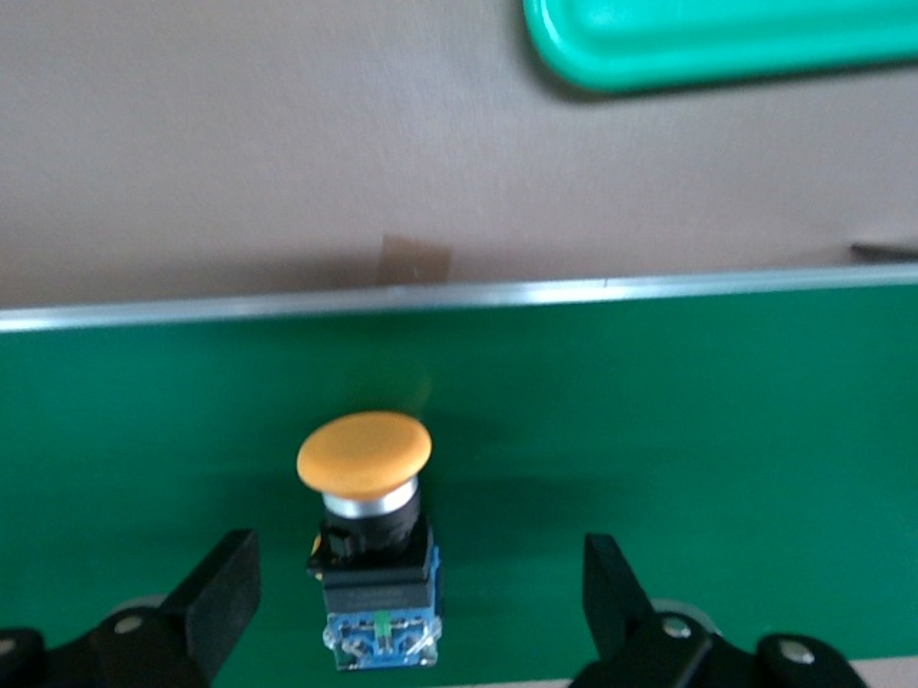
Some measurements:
### The green tray at <604, 43> is on the left or the right of the end effector? Format: JSON
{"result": "right"}

### Tell me how much farther the gripper must advance to line up with the green tray at <604, 43>. Answer in inches. Format: JSON
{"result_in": 2.2}

